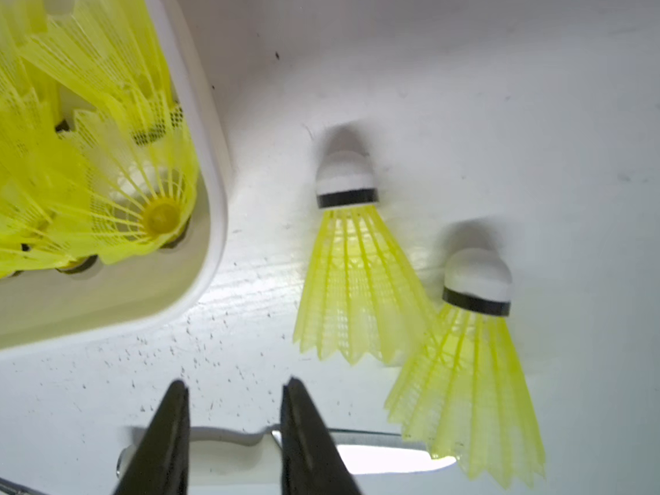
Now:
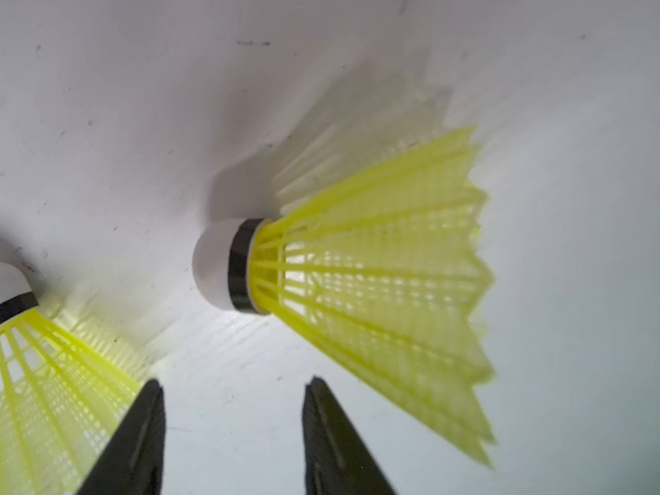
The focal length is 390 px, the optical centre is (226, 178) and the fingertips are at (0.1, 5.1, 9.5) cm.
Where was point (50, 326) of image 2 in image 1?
[382, 225]
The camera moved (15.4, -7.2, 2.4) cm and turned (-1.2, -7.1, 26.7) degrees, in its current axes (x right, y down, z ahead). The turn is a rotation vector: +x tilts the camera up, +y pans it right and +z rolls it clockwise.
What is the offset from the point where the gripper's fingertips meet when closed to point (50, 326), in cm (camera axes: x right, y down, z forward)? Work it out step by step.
In image 1: (382, 225)
Lens distortion: small
Without the rotation = (382, 225) rotated by (1.2, 7.1, -26.7) degrees = (443, 128)
Shift in x = 443 - 50 = 393 px
Pixels from centre = 443 - 226 = 217 px
Depth = (focal length × move right - pixels from centre × move ahead) / shift = (390 × 15.4 - 217 × 2.4) / 393 = (6006 - 520.8) / 393 = 5485.2 / 393 = 14.0 cm
Right of the camera ≈ -6.4 cm
Down from the camera ≈ 5.0 cm
Offset = (right, down, depth) - fingertips = (-6.4, 5.0, 14.0) - (0.1, 5.1, 9.5) = (-6.5, -0.1, 4.5) cm
Between the fingers? no
